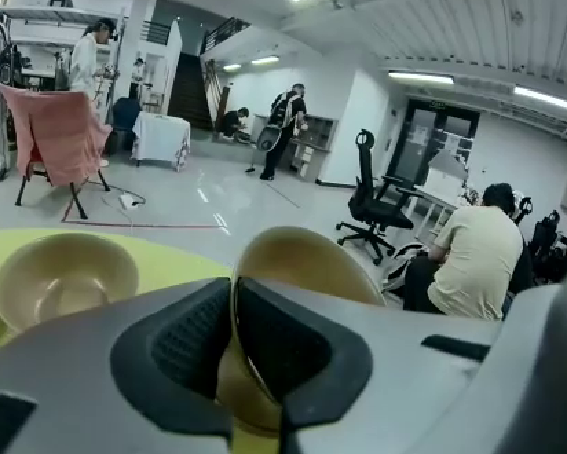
pixel (410,76) vs pixel (169,149) farther = pixel (410,76)
pixel (255,164) range from camera (metres) = 4.21
pixel (136,106) or pixel (258,76) in front = pixel (136,106)
distance camera to pixel (380,123) (metres) = 4.37
